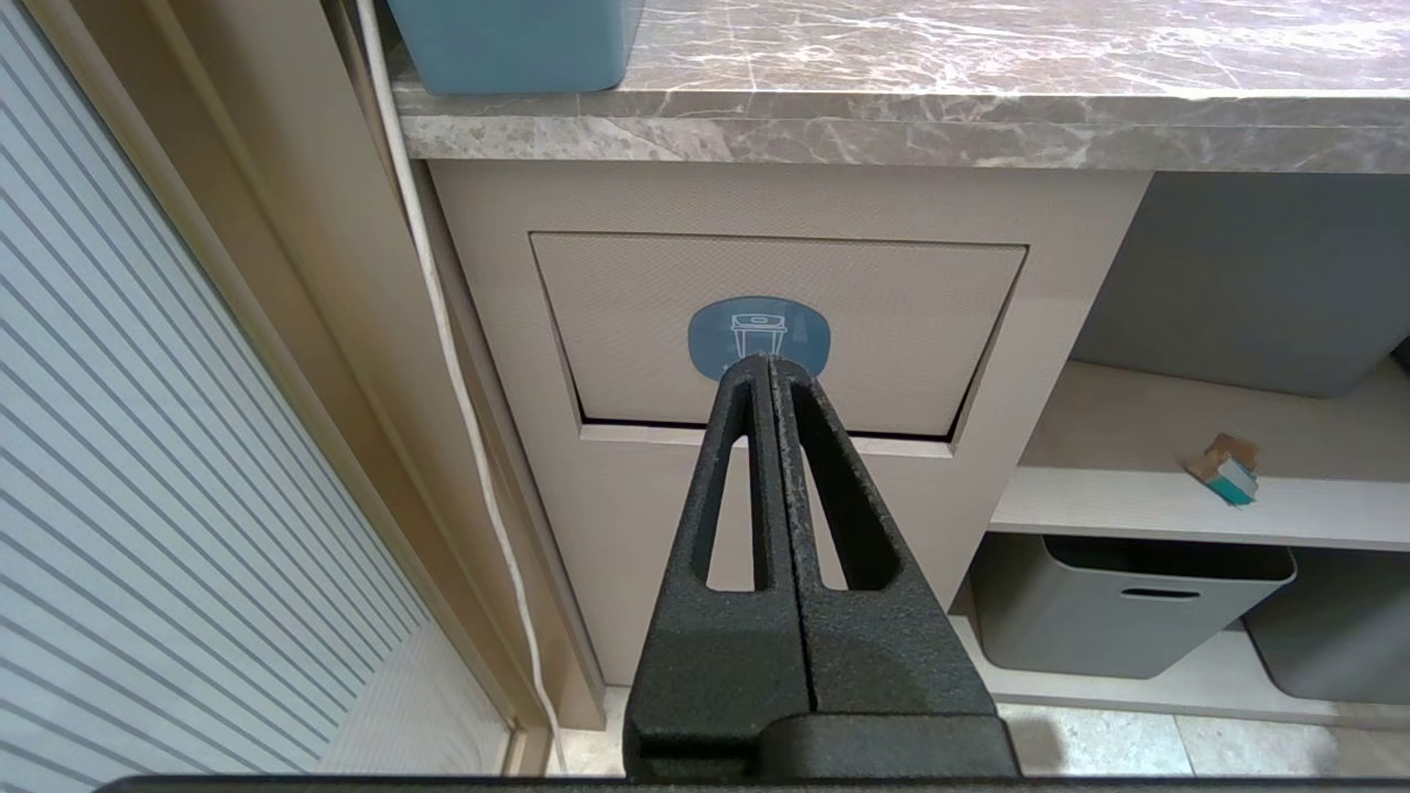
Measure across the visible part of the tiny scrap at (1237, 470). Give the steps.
Physical span ≈ 5.7 cm
Opposite edges: (1207, 447), (1257, 486)
Span in pixels = √((1257 - 1207)² + (486 - 447)²) = 63 px
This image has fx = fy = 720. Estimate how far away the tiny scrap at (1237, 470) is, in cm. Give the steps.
Depth = focal length × physical span / span in pixels = 720 × 5.7 / 63 = 65.1 cm
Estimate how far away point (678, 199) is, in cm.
41.0
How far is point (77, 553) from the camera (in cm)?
30.6
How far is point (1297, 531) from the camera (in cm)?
63.9
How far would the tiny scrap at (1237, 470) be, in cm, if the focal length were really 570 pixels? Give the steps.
Depth = focal length × physical span / span in pixels = 570 × 5.7 / 63 = 51.6 cm
